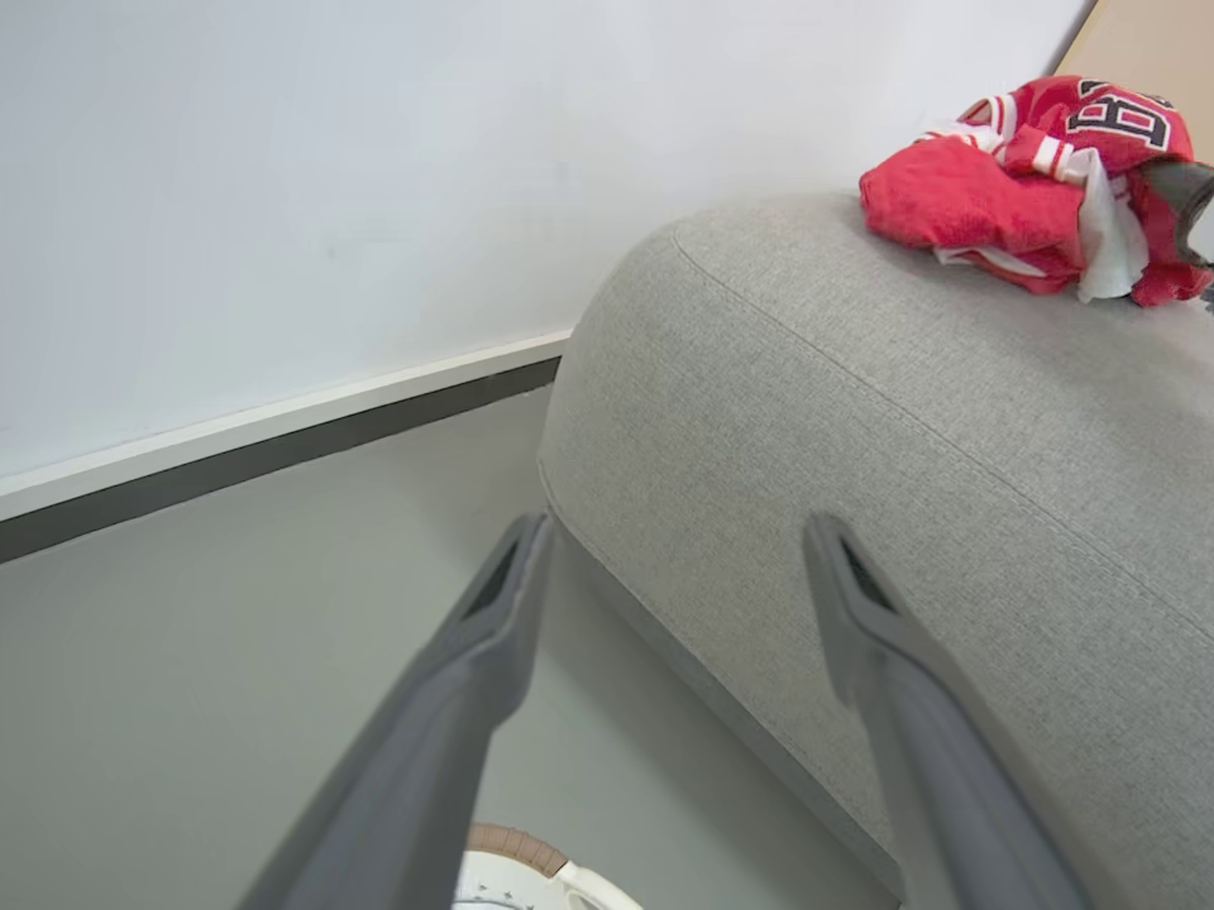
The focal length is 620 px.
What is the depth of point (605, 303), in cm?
39.9
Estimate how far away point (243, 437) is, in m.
0.506
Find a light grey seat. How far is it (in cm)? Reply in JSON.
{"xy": [1103, 469], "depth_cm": 29.2}
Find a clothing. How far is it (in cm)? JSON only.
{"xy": [1013, 191], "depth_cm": 34.7}
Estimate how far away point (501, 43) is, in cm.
46.0
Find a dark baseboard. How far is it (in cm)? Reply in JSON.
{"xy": [1, 541], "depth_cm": 41.8}
